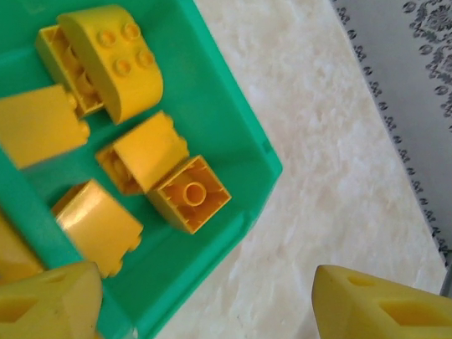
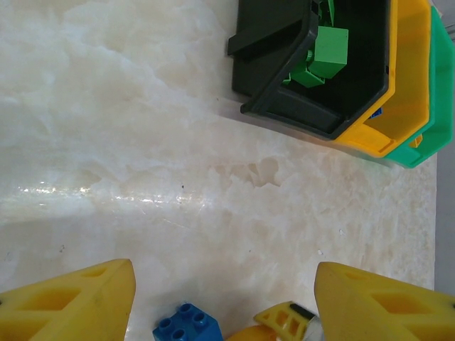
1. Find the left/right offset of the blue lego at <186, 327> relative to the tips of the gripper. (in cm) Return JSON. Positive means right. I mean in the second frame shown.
{"right_cm": -2.5}
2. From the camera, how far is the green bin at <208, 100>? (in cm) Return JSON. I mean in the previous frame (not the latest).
{"result_cm": 17.9}
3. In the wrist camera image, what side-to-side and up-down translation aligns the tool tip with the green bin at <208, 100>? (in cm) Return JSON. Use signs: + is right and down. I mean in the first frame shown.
{"right_cm": 0.1, "down_cm": -2.3}
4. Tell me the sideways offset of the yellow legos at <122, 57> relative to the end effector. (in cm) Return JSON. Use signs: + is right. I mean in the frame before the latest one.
{"right_cm": -4.4}
